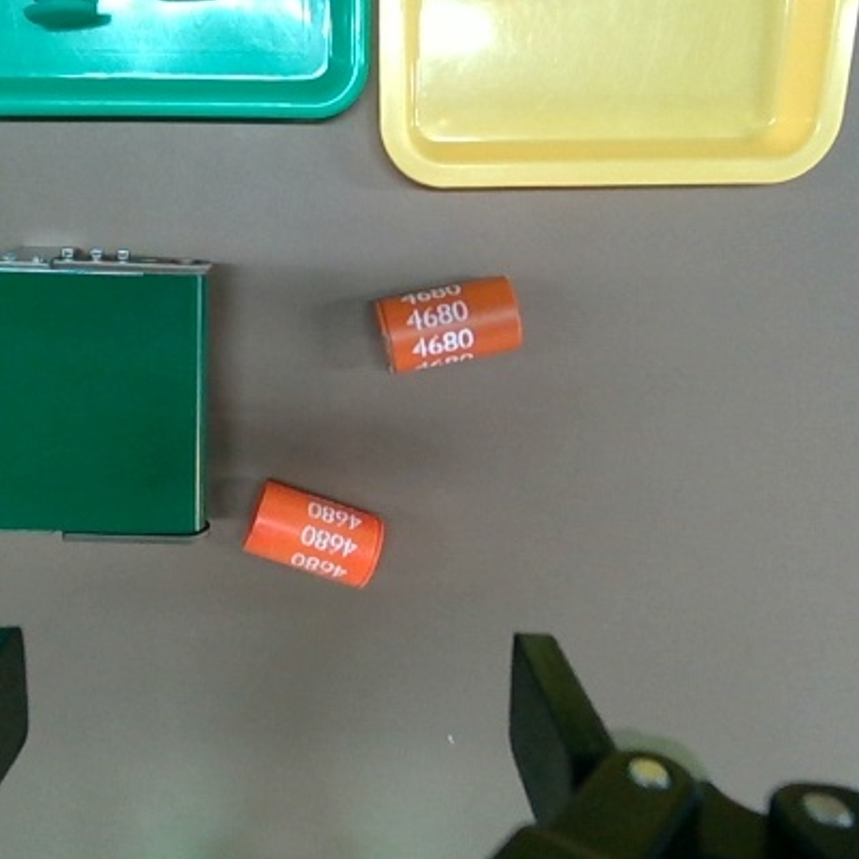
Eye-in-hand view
In this wrist-cam shot, is the yellow tray @ column 684, row 61 on the left or the right side of the fingers?

right

In the end effector frame, what up/down move lines me up with the yellow tray @ column 684, row 61 (cm)? Round it. Positive means up.

19

Is the yellow tray @ column 684, row 61 beyond where the jaws end up after a 52 centimeters advance along their pointing direction?

no

